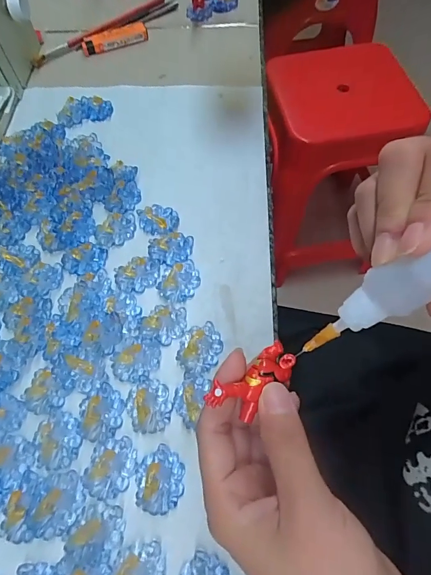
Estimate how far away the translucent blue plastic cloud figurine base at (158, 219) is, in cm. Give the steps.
Edge pixels: (138, 219), (179, 219)
Actual size ≈ 3.6 cm
Size in the image = 179 - 138 = 41 px
Focal length ≈ 370 px
Distance from the camera = focal length * actual size / size in the image = 370 * 3.6 / 41 = 32.5 cm
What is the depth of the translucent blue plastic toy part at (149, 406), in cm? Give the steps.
Edge pixels: (149, 379), (149, 433)
Actual size ≈ 3.7 cm
Size in the image = 433 - 379 = 54 px
Distance from the camera = focal length * actual size / size in the image = 370 * 3.7 / 54 = 25.4 cm
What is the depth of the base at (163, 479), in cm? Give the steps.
Edge pixels: (161, 443), (161, 515)
Actual size ≈ 4.5 cm
Size in the image = 515 - 443 = 72 px
Distance from the camera = focal length * actual size / size in the image = 370 * 4.5 / 72 = 23.1 cm
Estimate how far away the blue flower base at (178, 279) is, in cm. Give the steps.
Edge pixels: (161, 296), (193, 263)
Actual size ≈ 3.7 cm
Size in the image = sqrt((193 - 161)^2 + (296 - 263)^2) = 46 px
Distance from the camera = focal length * actual size / size in the image = 370 * 3.7 / 46 = 29.8 cm
